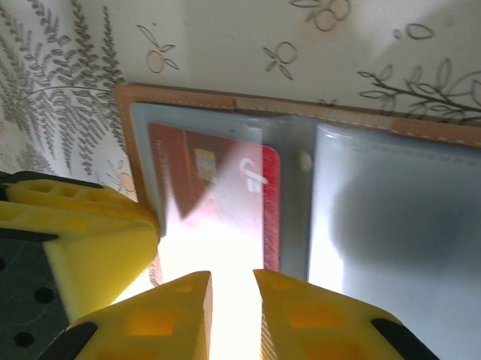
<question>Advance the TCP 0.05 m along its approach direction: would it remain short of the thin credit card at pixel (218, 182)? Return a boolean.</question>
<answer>False</answer>
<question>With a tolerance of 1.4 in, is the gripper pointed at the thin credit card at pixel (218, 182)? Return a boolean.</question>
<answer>True</answer>
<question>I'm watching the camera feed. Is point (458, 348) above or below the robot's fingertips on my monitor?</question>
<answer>Below</answer>
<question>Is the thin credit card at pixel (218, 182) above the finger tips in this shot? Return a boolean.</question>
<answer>True</answer>
